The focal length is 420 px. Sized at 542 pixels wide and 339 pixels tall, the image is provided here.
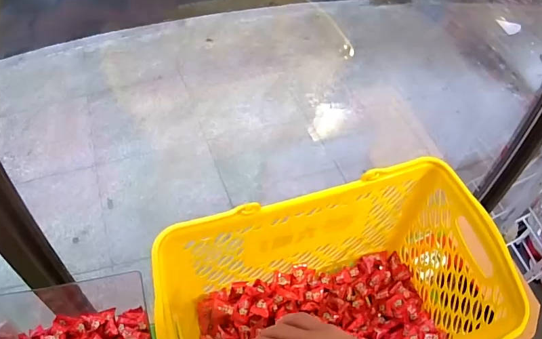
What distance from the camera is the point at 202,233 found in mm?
538

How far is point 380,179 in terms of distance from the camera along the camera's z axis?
61.1cm

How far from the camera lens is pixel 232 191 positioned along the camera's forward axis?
2.055 meters

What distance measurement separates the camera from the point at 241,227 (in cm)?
56.4

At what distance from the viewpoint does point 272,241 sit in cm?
61.6

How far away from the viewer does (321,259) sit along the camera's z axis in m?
0.725

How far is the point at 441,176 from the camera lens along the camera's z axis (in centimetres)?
62.9
